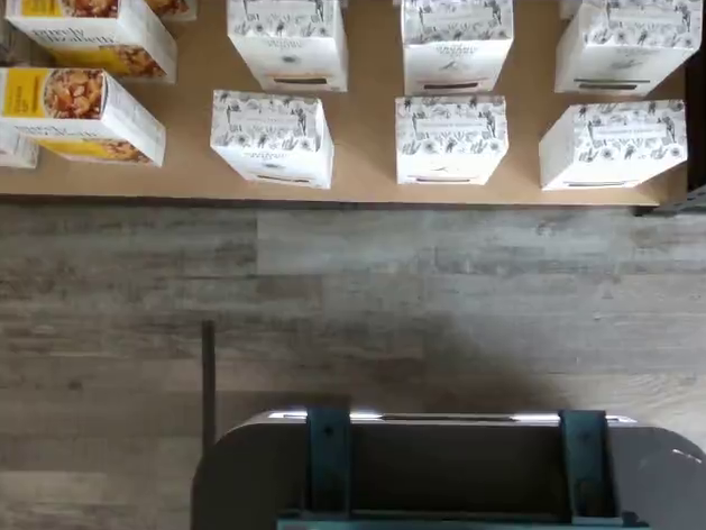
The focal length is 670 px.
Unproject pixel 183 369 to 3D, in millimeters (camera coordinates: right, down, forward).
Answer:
(-248, 154, 995)

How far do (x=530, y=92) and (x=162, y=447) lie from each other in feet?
2.372

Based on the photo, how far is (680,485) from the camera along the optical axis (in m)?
0.627

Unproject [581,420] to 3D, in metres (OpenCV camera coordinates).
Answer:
(0.205, 0.139, 0.604)

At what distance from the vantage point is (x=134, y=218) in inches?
40.15

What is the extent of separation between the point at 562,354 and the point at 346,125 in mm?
445

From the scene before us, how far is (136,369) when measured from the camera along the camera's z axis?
1000mm

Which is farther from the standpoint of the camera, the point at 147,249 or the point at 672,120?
the point at 147,249

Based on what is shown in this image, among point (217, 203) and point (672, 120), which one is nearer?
point (672, 120)

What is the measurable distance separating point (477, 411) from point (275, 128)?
0.492 metres

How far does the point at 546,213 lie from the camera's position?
0.982m

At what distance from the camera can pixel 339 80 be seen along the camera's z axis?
0.906 metres

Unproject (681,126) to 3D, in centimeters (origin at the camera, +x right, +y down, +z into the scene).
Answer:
(35.4, -14.9, 73.1)

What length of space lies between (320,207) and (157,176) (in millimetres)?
233

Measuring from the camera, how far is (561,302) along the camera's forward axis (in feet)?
3.175

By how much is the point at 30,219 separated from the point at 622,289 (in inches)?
34.47

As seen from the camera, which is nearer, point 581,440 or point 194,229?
point 581,440

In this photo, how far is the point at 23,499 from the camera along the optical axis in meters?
0.995

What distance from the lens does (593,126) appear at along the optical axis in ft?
2.415

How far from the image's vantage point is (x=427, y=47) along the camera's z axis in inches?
30.53

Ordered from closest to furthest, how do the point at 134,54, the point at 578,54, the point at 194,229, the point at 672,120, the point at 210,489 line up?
1. the point at 210,489
2. the point at 672,120
3. the point at 578,54
4. the point at 134,54
5. the point at 194,229

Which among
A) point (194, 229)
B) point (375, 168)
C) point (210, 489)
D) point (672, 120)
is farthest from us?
point (194, 229)

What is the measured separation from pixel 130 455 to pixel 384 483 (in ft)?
1.671
